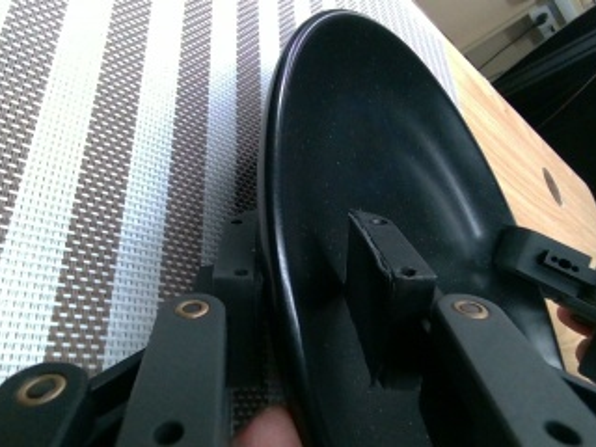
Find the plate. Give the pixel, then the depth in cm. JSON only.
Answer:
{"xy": [379, 140], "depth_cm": 18.3}

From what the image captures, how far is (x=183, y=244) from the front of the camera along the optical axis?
107mm

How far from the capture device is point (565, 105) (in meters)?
1.35

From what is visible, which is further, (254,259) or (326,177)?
(326,177)

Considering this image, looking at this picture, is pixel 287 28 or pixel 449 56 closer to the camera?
pixel 287 28

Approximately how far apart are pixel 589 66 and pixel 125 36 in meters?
1.55

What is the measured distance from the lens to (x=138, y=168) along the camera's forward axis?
105 mm

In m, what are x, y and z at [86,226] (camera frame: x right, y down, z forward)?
(-0.049, 0.001, 0.090)

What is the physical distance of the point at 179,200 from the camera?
4.38 inches

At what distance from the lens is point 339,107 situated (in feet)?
0.54

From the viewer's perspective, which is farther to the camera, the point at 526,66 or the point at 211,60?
the point at 526,66

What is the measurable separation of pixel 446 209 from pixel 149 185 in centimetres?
15.7

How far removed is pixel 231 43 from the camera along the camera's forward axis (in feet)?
0.49

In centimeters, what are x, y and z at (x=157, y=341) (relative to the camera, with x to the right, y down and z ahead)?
(-2.1, 1.8, 6.0)

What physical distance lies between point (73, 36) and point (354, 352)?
11.0 centimetres

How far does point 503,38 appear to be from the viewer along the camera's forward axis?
1.61m

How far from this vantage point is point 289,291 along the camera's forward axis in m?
0.07

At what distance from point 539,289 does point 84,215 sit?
0.724 feet
